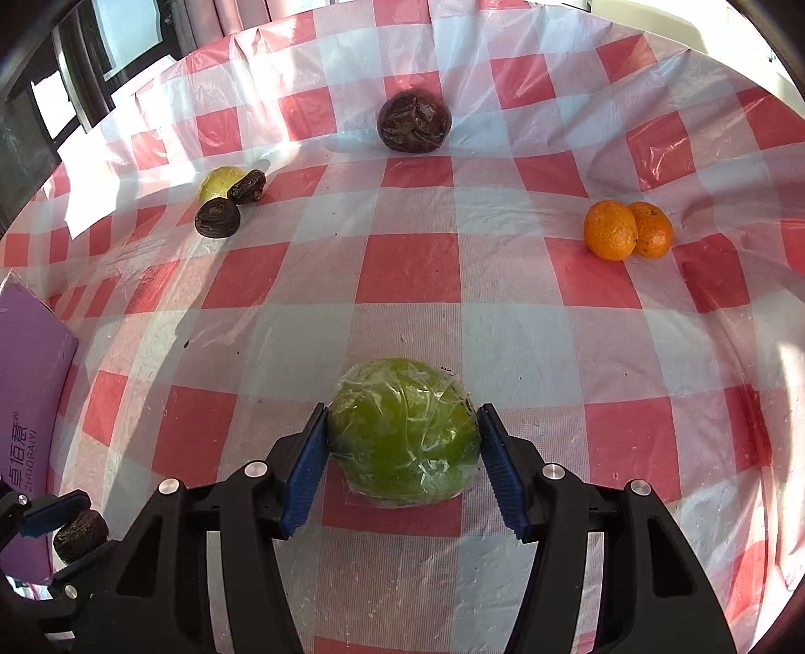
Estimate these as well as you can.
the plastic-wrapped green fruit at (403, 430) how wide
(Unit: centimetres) 5
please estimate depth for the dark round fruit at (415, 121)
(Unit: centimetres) 21
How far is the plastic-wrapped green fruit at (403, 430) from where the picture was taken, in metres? 0.09
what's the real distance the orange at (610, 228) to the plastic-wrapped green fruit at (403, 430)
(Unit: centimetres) 16
